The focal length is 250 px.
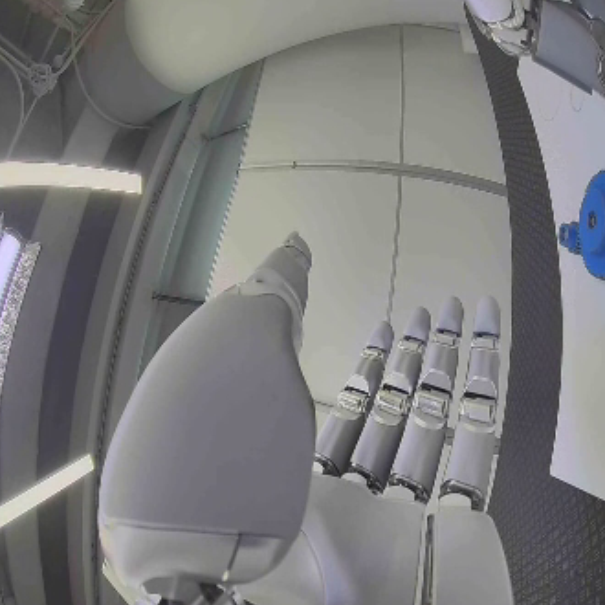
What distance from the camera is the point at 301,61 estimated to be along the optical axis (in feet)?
4.504

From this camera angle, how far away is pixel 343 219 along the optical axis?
3.668 feet

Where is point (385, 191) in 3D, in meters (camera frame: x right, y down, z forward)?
(0.378, -0.408, 1.069)

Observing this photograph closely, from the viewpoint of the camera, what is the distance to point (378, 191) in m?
1.080

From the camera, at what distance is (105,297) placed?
1489 mm

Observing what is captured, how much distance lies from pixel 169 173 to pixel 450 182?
2024 mm

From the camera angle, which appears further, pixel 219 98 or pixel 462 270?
pixel 219 98

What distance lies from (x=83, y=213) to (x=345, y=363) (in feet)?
7.083

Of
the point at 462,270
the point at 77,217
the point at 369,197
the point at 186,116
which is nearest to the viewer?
the point at 462,270

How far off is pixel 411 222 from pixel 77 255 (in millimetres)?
2279

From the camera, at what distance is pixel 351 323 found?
3.395 ft

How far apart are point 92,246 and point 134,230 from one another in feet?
1.452

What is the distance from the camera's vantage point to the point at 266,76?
145.3 cm

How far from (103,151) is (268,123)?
5.215 ft

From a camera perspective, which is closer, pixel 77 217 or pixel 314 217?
pixel 314 217

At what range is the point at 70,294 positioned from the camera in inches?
56.19

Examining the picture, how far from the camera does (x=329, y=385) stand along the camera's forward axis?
3.362 feet

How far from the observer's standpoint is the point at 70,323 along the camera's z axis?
141.6 cm

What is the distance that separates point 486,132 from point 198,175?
2122 mm

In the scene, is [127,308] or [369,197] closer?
[369,197]

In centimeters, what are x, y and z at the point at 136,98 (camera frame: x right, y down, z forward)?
(-126.0, -130.9, 145.4)

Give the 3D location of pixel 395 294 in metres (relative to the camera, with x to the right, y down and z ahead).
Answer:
(0.382, -0.031, 0.992)

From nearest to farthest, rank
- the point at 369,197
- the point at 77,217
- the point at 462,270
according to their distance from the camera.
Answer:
the point at 462,270 < the point at 369,197 < the point at 77,217
